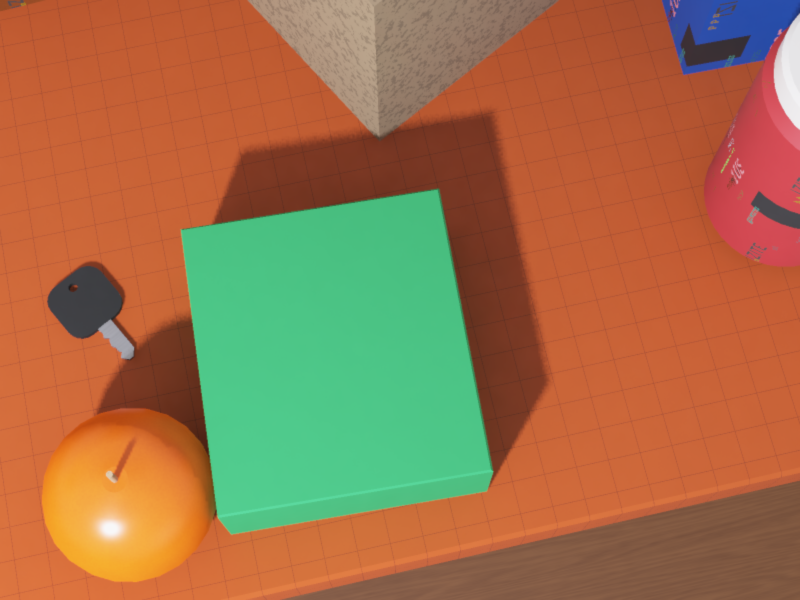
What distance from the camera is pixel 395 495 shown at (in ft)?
1.813

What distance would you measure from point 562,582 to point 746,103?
33.88 inches

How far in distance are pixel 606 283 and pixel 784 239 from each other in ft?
0.256

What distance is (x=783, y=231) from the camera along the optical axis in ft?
1.865

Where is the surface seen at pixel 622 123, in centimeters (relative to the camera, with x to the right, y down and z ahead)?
(10.0, -8.0, 63.2)

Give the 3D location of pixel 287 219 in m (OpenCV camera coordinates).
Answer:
(-0.046, -0.033, 0.570)

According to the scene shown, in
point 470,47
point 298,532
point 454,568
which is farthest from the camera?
point 454,568

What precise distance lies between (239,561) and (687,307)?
21.9 cm

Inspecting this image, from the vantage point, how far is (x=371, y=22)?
0.530 m

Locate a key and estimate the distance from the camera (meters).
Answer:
[90,308], 0.603 meters

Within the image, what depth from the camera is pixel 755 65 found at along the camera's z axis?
64.1 centimetres

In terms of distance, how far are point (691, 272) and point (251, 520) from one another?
0.218 metres

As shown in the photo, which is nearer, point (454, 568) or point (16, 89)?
point (16, 89)

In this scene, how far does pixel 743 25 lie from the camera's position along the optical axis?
60.2 cm

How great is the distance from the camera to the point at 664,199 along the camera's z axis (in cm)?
62.1

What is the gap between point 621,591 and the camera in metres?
1.326

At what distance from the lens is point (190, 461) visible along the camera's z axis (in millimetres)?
534

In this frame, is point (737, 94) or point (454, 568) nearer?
point (737, 94)
